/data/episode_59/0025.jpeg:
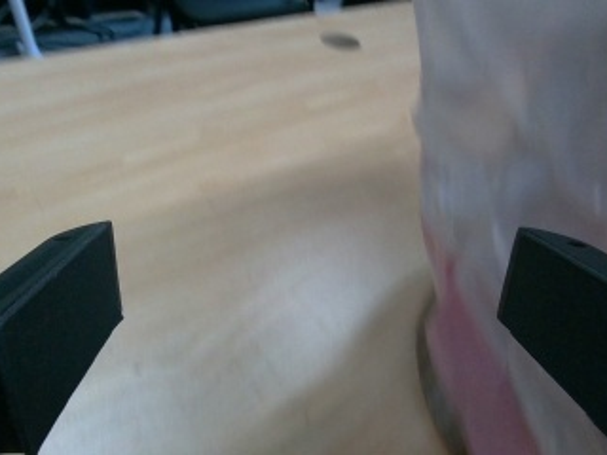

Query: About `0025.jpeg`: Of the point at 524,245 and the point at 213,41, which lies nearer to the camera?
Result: point at 524,245
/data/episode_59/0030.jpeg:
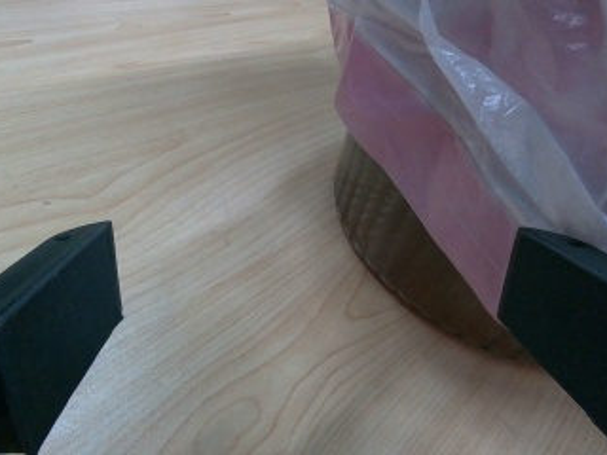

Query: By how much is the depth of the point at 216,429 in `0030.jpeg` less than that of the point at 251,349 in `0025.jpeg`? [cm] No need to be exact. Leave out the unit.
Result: 8
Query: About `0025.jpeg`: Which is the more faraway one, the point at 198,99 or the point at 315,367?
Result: point at 198,99
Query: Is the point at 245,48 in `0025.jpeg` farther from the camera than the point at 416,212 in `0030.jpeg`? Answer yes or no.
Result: Yes
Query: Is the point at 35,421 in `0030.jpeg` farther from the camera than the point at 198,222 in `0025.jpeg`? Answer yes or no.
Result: No
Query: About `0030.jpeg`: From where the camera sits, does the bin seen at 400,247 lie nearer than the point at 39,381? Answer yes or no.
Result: No
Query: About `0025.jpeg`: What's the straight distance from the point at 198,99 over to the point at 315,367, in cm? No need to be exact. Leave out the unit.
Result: 27
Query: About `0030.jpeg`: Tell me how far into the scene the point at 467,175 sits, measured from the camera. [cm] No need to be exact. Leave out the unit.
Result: 11
